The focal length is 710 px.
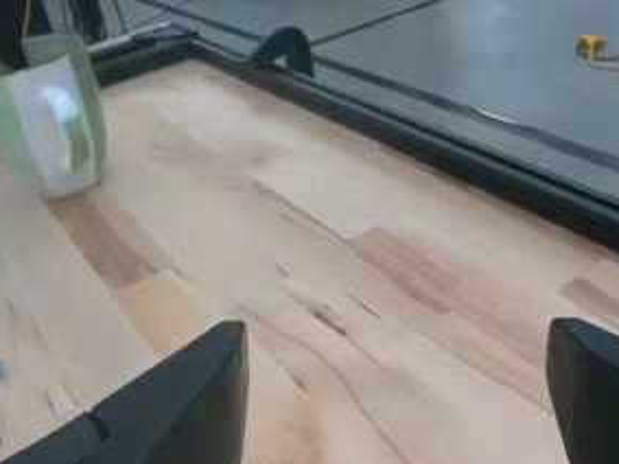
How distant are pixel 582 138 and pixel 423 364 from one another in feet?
7.164

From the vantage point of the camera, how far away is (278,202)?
0.486m

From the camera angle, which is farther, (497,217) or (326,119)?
(326,119)

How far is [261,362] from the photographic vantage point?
13.89 inches

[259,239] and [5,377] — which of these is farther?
[259,239]

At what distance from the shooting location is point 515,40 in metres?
3.188

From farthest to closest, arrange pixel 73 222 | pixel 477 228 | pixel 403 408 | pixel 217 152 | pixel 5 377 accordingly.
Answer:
pixel 217 152 → pixel 73 222 → pixel 477 228 → pixel 5 377 → pixel 403 408

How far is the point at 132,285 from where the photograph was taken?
428 mm

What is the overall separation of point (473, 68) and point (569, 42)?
0.481m

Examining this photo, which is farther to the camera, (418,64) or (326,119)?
(418,64)

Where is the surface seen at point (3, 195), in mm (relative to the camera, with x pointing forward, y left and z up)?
(566, 242, 29)

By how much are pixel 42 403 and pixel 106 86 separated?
1.578 feet

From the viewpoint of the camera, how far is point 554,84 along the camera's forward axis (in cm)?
272.9

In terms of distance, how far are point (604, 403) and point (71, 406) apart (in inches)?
12.12

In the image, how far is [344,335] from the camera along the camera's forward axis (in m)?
0.359

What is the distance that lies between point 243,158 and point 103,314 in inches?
7.46

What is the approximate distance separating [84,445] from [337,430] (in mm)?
251

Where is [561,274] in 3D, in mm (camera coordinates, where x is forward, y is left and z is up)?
(373, -133, -22)

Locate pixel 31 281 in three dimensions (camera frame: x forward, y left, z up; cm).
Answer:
(45.1, 17.5, -3.1)

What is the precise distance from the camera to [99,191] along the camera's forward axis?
0.547 metres

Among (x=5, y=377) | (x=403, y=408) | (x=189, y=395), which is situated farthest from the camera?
(x=5, y=377)

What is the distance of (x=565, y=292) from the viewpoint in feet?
1.182

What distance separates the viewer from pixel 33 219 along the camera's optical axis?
20.53 inches
